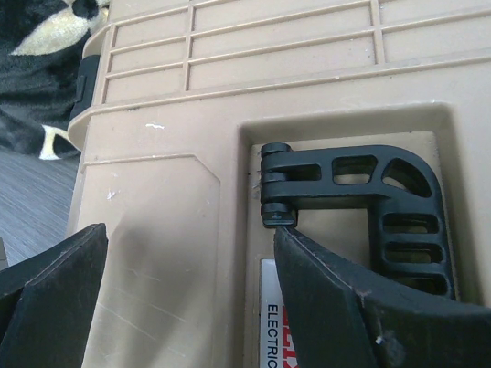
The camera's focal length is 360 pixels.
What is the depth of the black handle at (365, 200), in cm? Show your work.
Real span ≈ 6.7 cm
Edge pixels: (263, 160), (447, 233)
Span in the image = √((447 − 263)² + (233 − 160)²) = 198 px
Depth = focal length × real span / span in the image = 360 × 6.7 / 198 = 12.2 cm
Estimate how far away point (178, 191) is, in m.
0.15
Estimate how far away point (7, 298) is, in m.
0.07
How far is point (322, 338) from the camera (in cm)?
9.6
